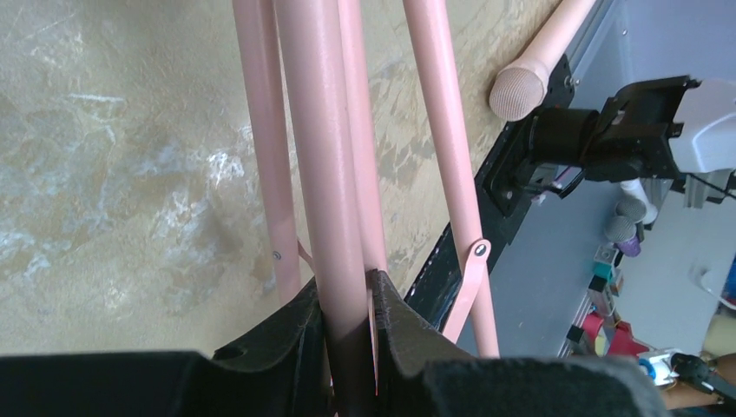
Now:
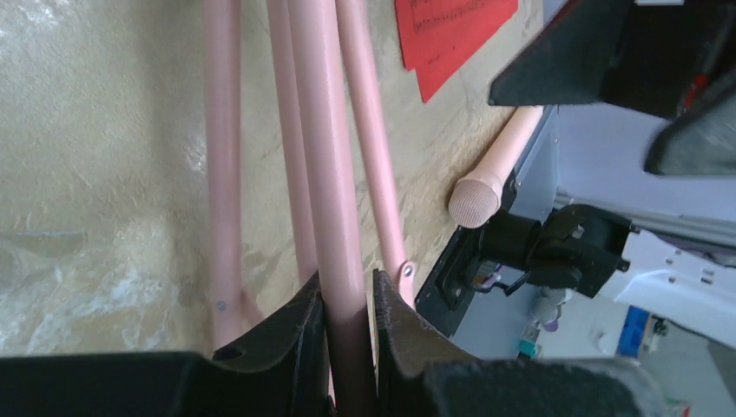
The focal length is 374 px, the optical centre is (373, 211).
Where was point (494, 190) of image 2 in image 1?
[537, 75]
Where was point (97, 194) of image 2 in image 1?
[130, 64]
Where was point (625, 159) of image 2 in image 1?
[717, 38]
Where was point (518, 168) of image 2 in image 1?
[574, 61]
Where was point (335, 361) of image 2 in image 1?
on the gripper
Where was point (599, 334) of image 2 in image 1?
[701, 270]
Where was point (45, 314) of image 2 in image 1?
[107, 170]
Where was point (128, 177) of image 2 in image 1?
[154, 50]
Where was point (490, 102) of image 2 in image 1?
out of view
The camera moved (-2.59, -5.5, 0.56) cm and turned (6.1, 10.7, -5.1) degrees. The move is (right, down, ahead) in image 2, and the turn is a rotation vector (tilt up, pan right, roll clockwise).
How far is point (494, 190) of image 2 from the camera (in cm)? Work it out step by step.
Same point in image 1: (537, 75)
Lens distortion: small
Without the rotation = (537, 75) rotated by (-6.1, -10.7, 5.1) degrees = (464, 136)
Shift in y = 136 − 190 = -54 px
Pixels from centre = 136 − 211 = -75 px
Depth = (focal length × move down − pixels from centre × move ahead) / shift = (374 × (-5.5) − (-75) × 0.56) / (-54) = (-2057 − (-42)) / (-54) = -2015 / (-54) = 37.3 cm
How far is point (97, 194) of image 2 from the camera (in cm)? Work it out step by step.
Same point in image 1: (130, 64)
Lens distortion: small
Without the rotation = (130, 64) rotated by (-6.1, -10.7, 5.1) degrees = (44, 64)
Shift in y = 64 − 194 = -130 px
Pixels from centre = 64 − 211 = -147 px
Depth = (focal length × move down − pixels from centre × move ahead) / shift = (374 × (-5.5) − (-147) × 0.56) / (-130) = (-2057 − (-82.32)) / (-130) = -1974.68 / (-130) = 15.2 cm
